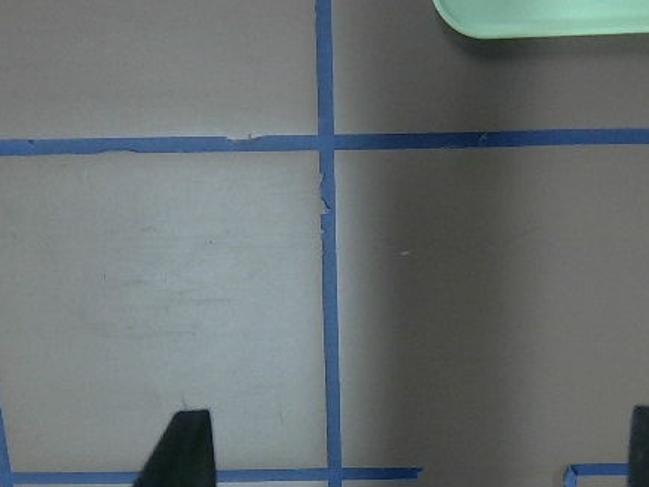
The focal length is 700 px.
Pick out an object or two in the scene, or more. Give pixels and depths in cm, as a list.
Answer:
- tabletop (150, 276): 47.5 cm

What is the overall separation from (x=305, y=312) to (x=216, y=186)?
103mm

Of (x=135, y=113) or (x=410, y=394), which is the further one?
(x=410, y=394)

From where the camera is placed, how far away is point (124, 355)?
0.49 metres

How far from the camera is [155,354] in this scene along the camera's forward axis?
48.8cm

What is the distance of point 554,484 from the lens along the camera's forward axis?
1.612 ft

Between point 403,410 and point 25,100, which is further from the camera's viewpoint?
point 403,410

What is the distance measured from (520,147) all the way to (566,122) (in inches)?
1.28

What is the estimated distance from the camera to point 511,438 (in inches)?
19.10

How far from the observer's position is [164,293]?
47.7 cm

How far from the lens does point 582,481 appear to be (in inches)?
19.26

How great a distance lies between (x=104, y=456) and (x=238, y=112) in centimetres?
26.6

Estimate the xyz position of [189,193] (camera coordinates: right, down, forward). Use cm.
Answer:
(-8.7, -3.2, 45.9)

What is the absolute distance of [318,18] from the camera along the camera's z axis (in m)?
0.43

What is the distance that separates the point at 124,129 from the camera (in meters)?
0.45

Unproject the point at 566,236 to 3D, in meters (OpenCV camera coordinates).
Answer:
(0.160, -0.004, 0.449)

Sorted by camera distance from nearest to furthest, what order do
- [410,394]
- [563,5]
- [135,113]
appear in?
1. [563,5]
2. [135,113]
3. [410,394]

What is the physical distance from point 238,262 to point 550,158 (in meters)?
0.21
